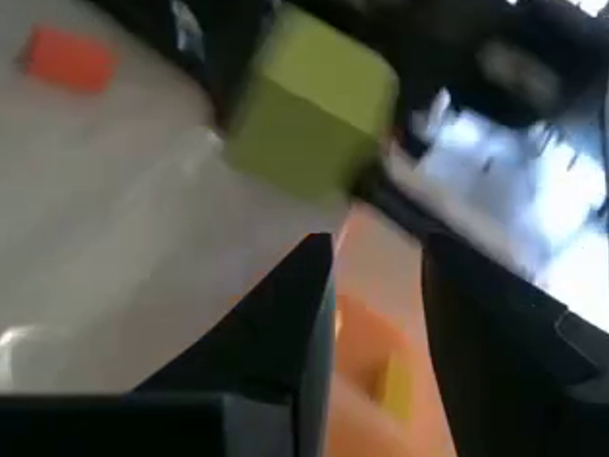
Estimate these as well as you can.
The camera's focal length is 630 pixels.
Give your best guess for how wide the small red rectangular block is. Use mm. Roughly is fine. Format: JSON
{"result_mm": 43}
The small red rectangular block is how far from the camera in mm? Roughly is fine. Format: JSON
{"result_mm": 480}
